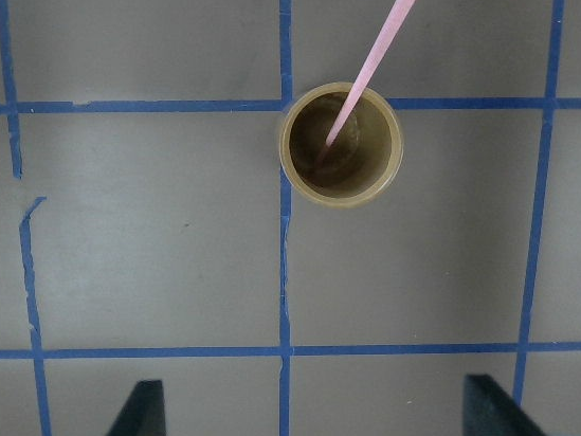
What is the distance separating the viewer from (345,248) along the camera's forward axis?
1.544 feet

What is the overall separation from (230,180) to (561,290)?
0.34 meters

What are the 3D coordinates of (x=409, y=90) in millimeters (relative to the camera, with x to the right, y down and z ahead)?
(105, -113, 440)

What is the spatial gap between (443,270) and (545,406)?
191 millimetres

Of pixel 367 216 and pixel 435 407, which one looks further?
pixel 435 407

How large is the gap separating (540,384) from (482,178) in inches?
9.00

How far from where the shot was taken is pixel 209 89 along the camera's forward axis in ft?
1.42

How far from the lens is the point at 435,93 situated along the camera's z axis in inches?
17.38

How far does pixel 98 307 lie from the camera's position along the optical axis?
0.47 meters

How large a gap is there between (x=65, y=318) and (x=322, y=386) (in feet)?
0.87

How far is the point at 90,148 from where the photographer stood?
439 millimetres

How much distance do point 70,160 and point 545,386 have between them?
1.704ft

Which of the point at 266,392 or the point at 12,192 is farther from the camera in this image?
the point at 266,392

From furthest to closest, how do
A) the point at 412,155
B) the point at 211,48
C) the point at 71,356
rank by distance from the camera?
1. the point at 71,356
2. the point at 412,155
3. the point at 211,48

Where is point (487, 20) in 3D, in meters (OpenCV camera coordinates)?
(0.170, -0.171, 0.429)

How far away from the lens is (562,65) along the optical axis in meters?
0.44

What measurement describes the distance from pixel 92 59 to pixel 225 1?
126 mm

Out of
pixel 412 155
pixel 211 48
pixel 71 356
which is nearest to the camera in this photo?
pixel 211 48

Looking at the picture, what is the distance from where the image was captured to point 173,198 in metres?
0.45

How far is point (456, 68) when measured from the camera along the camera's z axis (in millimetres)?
437

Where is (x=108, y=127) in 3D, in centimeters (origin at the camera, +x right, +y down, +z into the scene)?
(-16.3, -8.1, 43.5)

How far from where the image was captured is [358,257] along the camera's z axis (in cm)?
47.4

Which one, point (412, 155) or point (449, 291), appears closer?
point (412, 155)
